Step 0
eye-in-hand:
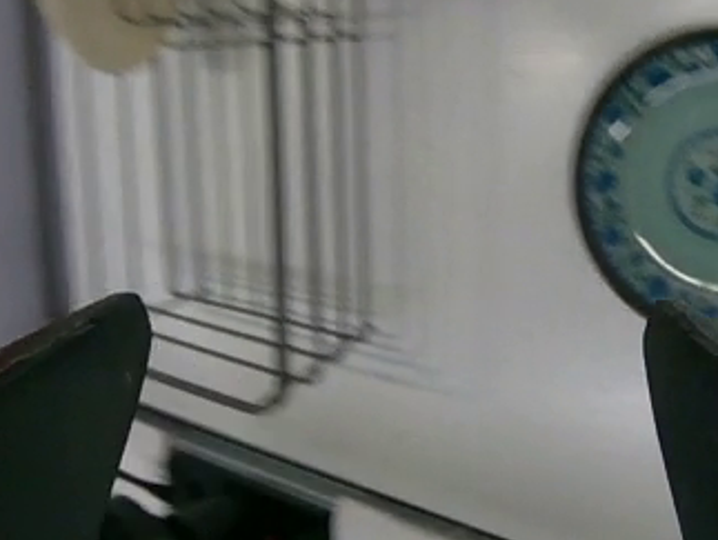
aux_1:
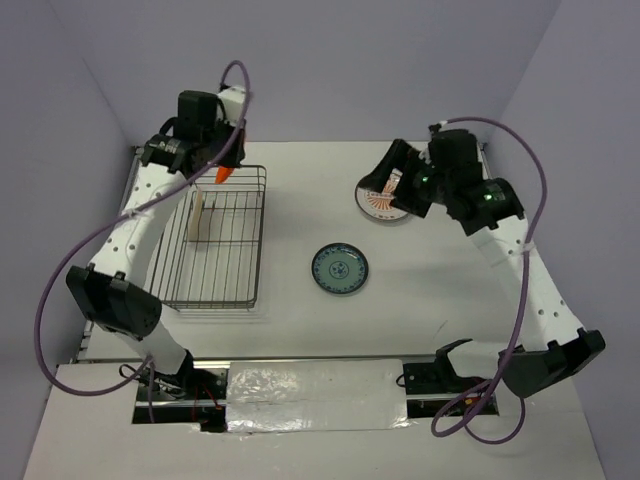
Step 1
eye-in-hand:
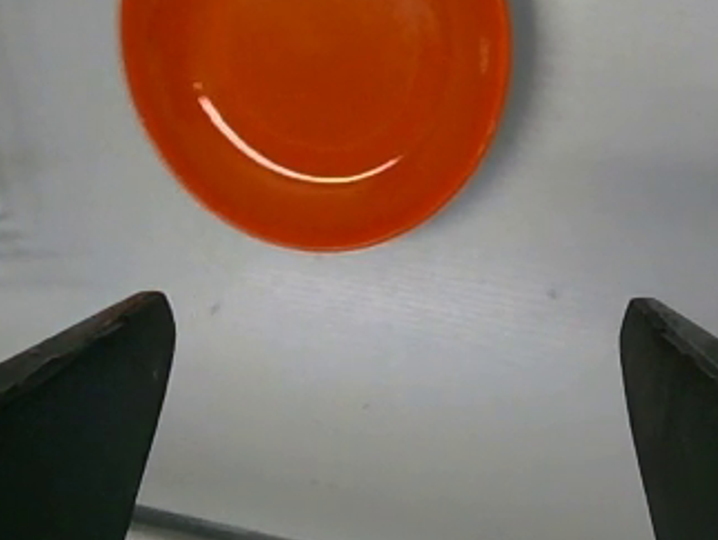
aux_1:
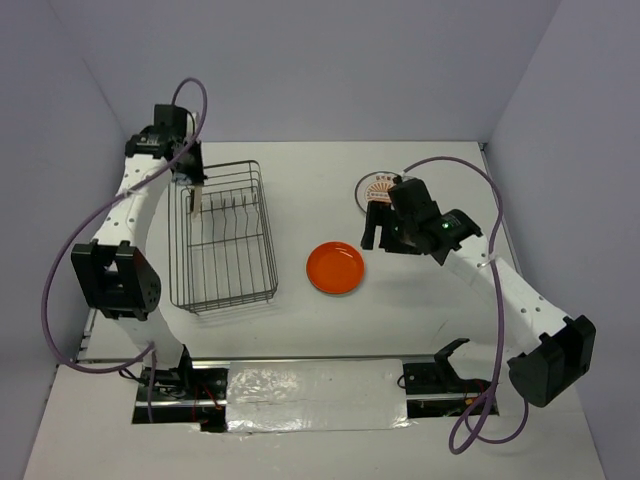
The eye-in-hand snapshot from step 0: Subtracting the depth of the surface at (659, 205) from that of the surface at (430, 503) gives 15.2 cm.
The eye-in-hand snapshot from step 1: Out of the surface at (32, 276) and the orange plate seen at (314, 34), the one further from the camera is the surface at (32, 276).
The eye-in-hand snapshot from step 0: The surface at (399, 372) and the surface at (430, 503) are 8.7 cm apart.
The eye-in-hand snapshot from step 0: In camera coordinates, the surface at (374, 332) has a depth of 58.3 cm.
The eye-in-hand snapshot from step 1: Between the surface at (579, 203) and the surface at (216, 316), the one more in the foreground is the surface at (579, 203).
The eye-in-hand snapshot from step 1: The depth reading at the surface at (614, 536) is 34.6 cm.
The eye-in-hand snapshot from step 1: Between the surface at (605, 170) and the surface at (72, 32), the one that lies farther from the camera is the surface at (72, 32).
